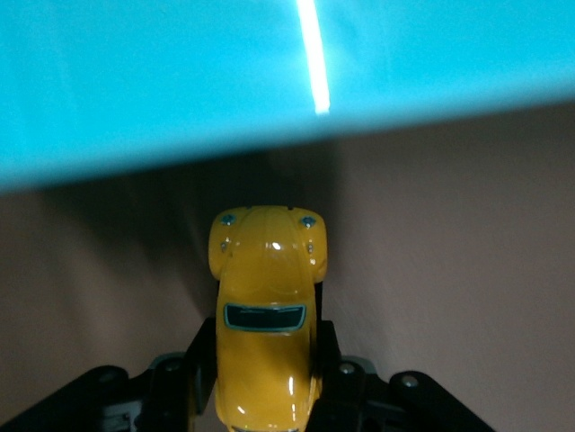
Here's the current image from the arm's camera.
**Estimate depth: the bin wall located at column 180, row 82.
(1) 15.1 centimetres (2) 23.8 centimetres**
1

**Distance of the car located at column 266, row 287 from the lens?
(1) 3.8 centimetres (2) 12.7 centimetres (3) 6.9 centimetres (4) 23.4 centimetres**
2

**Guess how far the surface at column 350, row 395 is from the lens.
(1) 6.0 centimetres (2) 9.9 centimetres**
2

